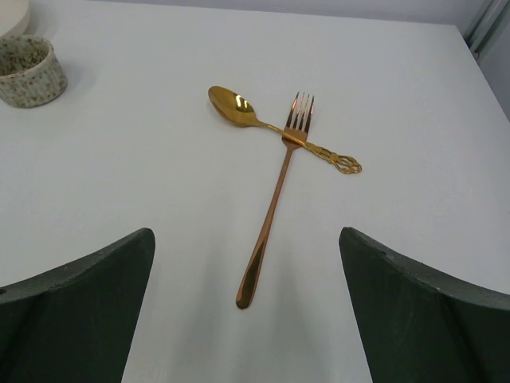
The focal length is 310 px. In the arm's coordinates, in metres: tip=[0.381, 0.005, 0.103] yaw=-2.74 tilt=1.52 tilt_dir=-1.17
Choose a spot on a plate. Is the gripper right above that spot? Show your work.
Plate: at (18, 24)
Going straight down, the gripper lands at: (245, 297)
Gap right in the picture ≈ -0.267 m
Gap up in the picture ≈ 0.296 m
Picture right, in the arm's axes = (cos(yaw), sin(yaw)) = (cos(-2.74), sin(-2.74)) = (-0.920, -0.391)
Picture up, in the arm's axes = (-sin(yaw), cos(yaw)) = (0.391, -0.920)
Move = gap right * picture right + gap up * picture up = -0.267 * (-0.920, -0.391) + 0.296 * (0.391, -0.920) = (0.361, -0.168) m
New position = tip + move = (0.381, 0.005) + (0.361, -0.168) = (0.742, -0.163) m
Distance to move = sqrt(0.361^2 + (-0.168)^2) = 0.398 m
Lined up (within 0.02 m)? 0.398 >= 0.02, so no
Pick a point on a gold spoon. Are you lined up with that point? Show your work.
Gold spoon: at (231, 105)
Going straight down, the gripper lands at: (245, 297)
Gap right in the picture ≈ -0.017 m
Gap up in the picture ≈ 0.175 m
Picture right, in the arm's axes = (cos(yaw), sin(yaw)) = (cos(-2.74), sin(-2.74)) = (-0.920, -0.391)
Picture up, in the arm's axes = (-sin(yaw), cos(yaw)) = (0.391, -0.920)
Move = gap right * picture right + gap up * picture up = -0.017 * (-0.920, -0.391) + 0.175 * (0.391, -0.920) = (0.084, -0.154) m
New position = tip + move = (0.381, 0.005) + (0.084, -0.154) = (0.465, -0.149) m
Distance to move = sqrt(0.084^2 + (-0.154)^2) = 0.175 m
Lined up (within 0.02 m)? 0.175 >= 0.02, so no
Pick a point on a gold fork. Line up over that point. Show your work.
Gold fork: at (298, 121)
Going straight down, the gripper lands at: (245, 297)
Gap right in the picture ≈ 0.049 m
Gap up in the picture ≈ 0.171 m
Picture right, in the arm's axes = (cos(yaw), sin(yaw)) = (cos(-2.74), sin(-2.74)) = (-0.920, -0.391)
Picture up, in the arm's axes = (-sin(yaw), cos(yaw)) = (0.391, -0.920)
Move = gap right * picture right + gap up * picture up = 0.049 * (-0.920, -0.391) + 0.171 * (0.391, -0.920) = (0.022, -0.176) m
New position = tip + move = (0.381, 0.005) + (0.022, -0.176) = (0.403, -0.171) m
Distance to move = sqrt(0.022^2 + (-0.176)^2) = 0.177 m
Lined up before moving (within 0.02 m)? 0.177 >= 0.02, so no
